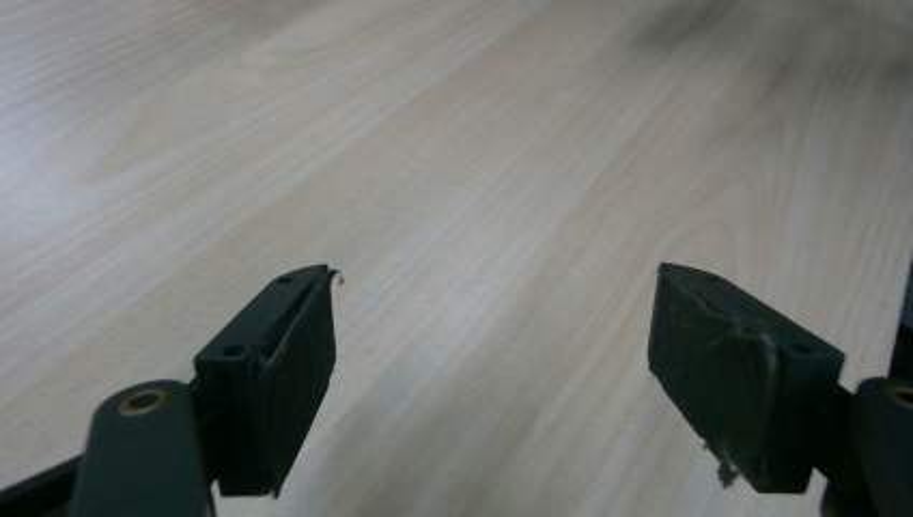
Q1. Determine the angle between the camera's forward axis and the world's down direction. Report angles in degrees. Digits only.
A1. 34

